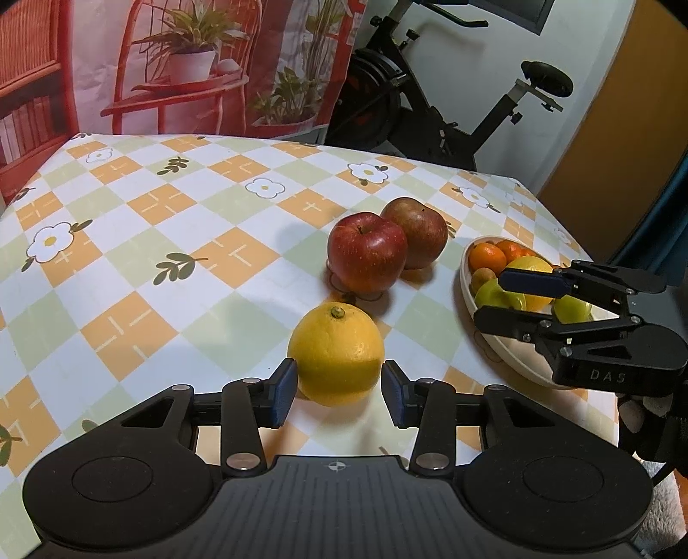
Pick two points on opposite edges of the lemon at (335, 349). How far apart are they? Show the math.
Real span: about 5.3 cm
Edges: (320, 304), (353, 402)
Span in pixels = sqrt((353 - 320)^2 + (402 - 304)^2) = 103 px
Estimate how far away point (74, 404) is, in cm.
14.1
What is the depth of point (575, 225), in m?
0.749
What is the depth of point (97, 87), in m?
0.427
